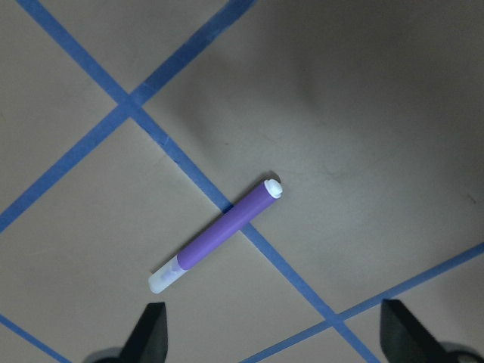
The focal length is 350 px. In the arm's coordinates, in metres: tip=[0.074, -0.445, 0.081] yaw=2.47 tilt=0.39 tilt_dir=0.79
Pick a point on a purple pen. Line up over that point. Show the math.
Purple pen: at (268, 192)
Where the gripper would land: (267, 203)
Gap right in the picture ≈ 0.000 m
Gap up in the picture ≈ 0.016 m
Picture right, in the arm's axes = (cos(yaw), sin(yaw)) = (cos(2.47), sin(2.47)) = (-0.783, 0.622)
Picture up, in the arm's axes = (-sin(yaw), cos(yaw)) = (-0.622, -0.783)
Move = gap right × picture right + gap up × picture up = 0.000 × (-0.783, 0.622) + 0.016 × (-0.622, -0.783) = (-0.010, -0.013) m
Target = tip + move = (0.074, -0.445) + (-0.010, -0.013) = (0.064, -0.458) m
Length of the move = √((-0.010)² + (-0.013)²) = 0.016 m
Already lined up (within 0.02 m)? 0.016 < 0.02, so yes
